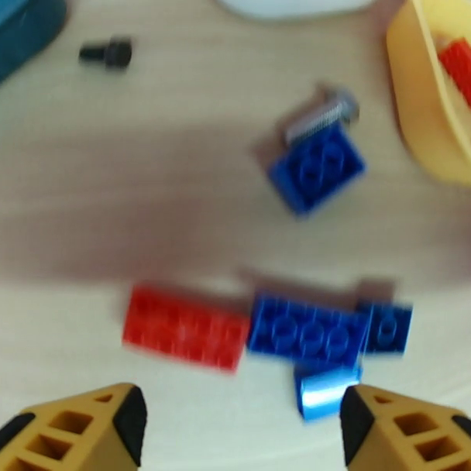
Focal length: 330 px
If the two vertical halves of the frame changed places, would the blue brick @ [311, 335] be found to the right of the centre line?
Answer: no
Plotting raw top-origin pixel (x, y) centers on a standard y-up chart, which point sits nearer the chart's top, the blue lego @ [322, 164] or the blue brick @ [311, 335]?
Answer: the blue brick
